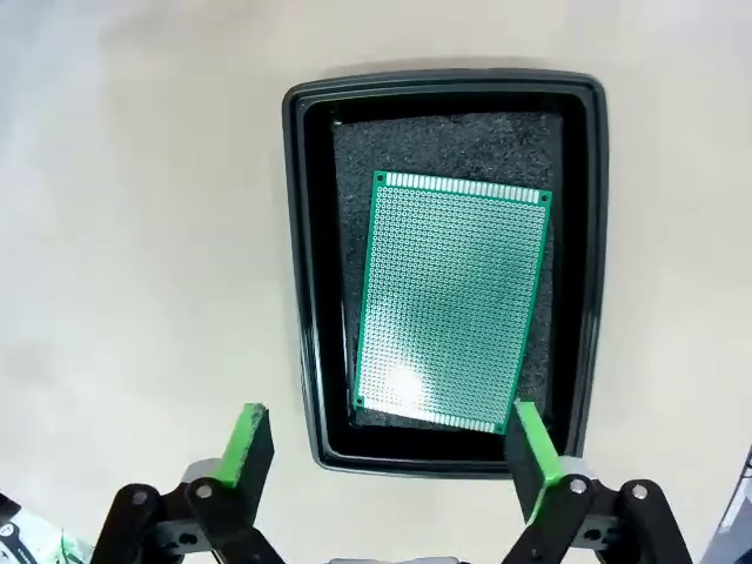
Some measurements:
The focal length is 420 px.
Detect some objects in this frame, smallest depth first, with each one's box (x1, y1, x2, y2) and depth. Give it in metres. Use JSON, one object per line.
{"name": "black plastic tray", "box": [282, 69, 607, 478], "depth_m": 0.175}
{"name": "black foam pad", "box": [333, 113, 562, 428], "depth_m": 0.176}
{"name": "green perforated circuit board", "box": [354, 172, 552, 434], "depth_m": 0.192}

